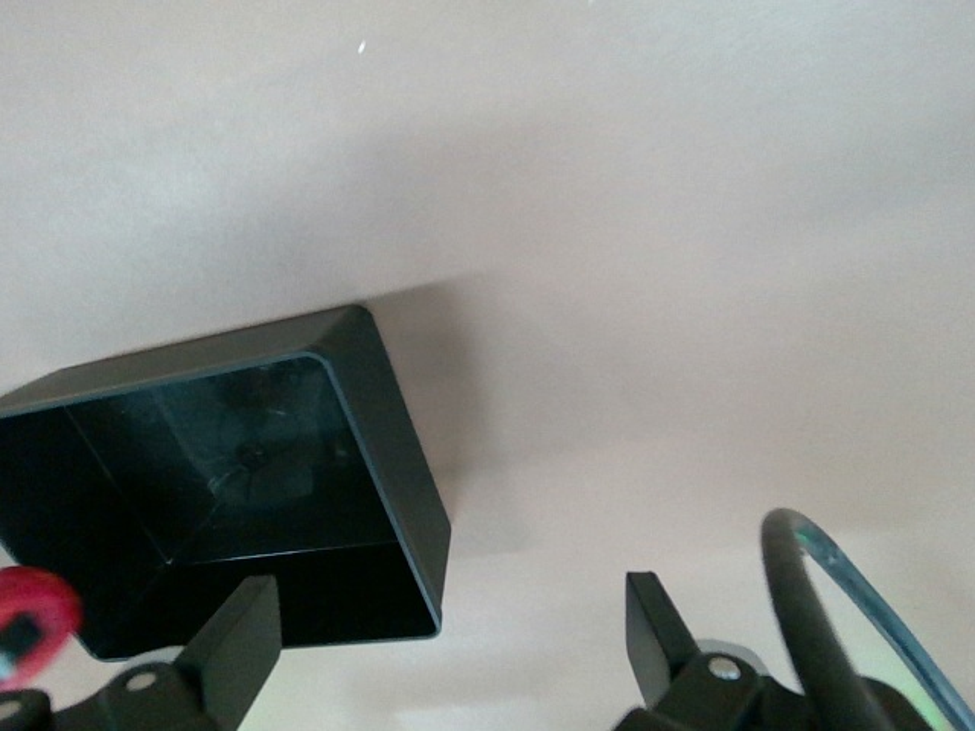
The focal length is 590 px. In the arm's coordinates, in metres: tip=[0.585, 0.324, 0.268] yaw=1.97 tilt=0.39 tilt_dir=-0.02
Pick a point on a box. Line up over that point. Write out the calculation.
Box: pixel (401, 457)
Going straight down, the gripper lands at: (534, 278)
Error right in the image ≈ -0.087 m
Error up in the image ≈ -0.117 m
Image right, in the arm's axes = (cos(yaw), sin(yaw)) = (cos(1.97), sin(1.97)) = (-0.389, 0.921)
Image up, in the arm's axes = (-sin(yaw), cos(yaw)) = (-0.921, -0.389)
Move = error right × image right + error up × image up = -0.087 × (-0.389, 0.921) + (-0.117) × (-0.921, -0.389) = (0.142, -0.035) m
New position = tip + move = (0.585, 0.324) + (0.142, -0.035) = (0.727, 0.289) m
Distance to move = √(0.142² + (-0.035)²) = 0.146 m
Lined up to begin with (within 0.02 m)? 0.146 ≥ 0.02, so no
